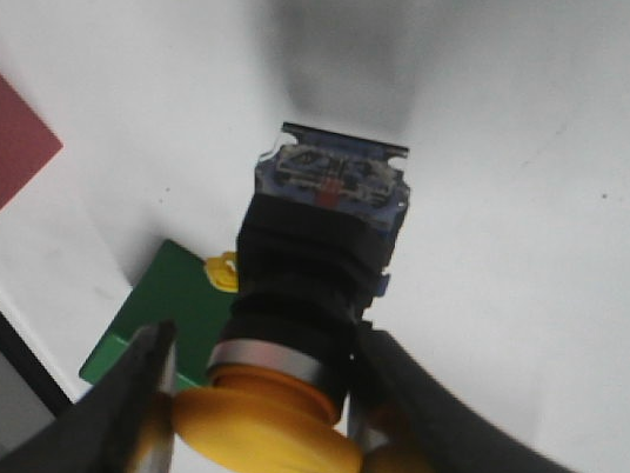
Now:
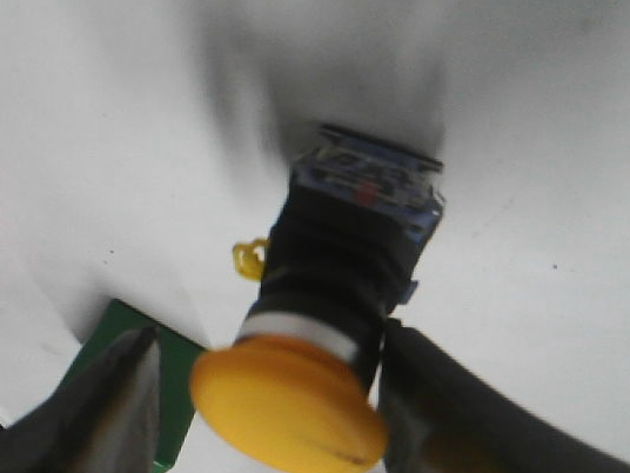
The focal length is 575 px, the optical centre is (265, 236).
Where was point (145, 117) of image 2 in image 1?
[209, 46]
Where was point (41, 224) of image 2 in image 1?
[102, 161]
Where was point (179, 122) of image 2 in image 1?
[241, 51]
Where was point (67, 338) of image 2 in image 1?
[119, 280]
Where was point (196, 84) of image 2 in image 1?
[261, 9]
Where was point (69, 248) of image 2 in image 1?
[127, 186]
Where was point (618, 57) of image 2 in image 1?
out of view
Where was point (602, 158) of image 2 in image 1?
out of view
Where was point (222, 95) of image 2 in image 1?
[285, 21]
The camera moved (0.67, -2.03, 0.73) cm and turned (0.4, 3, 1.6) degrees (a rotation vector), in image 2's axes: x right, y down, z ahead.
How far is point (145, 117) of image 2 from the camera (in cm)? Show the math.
Match in image 1: (209, 46)
Lens distortion: small
Without the rotation = (209, 46) rotated by (-0.4, -3, -1.6) degrees = (173, 51)
Parallax in y = 51 - 117 = -66 px
Pixels from centre = 51 - 236 = -185 px
Depth = (focal length * move down - pixels from centre * move ahead) / parallax = (575 * (-2.03) - (-185) * 0.73) / (-66) = (-1167.25 - (-135.05)) / (-66) = -1032.2 / (-66) = 15.6 cm
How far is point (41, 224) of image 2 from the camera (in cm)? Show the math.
Match in image 1: (102, 161)
Lens distortion: small
Without the rotation = (102, 161) rotated by (-0.4, -3, -1.6) degrees = (67, 169)
Parallax in y = 169 - 224 = -55 px
Pixels from centre = 169 - 236 = -67 px
Depth = (focal length * move down - pixels from centre * move ahead) / parallax = (575 * (-2.03) - (-67) * 0.73) / (-55) = (-1167.25 - (-48.91)) / (-55) = -1118.34 / (-55) = 20.3 cm
